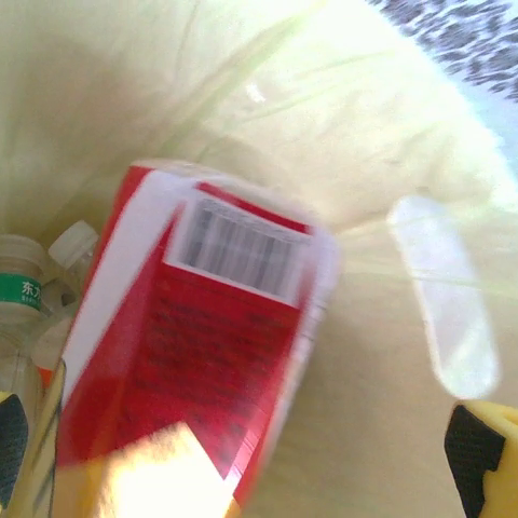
where's the red-labelled bottle at pixel [208, 357] from the tool tip, lateral vertical and depth
In cm, please.
=> 0.7cm left / 0.5cm up / 1.4cm forward
The yellow-green liner at pixel [401, 141]: how do the jaws need to move on all three axes to get there in cm?
=> 6.4cm right / 4.2cm up / 9.9cm forward
What's the left-right separation from the fingertips to the green label at pixel [3, 288] in cm?
=> 14.0cm left
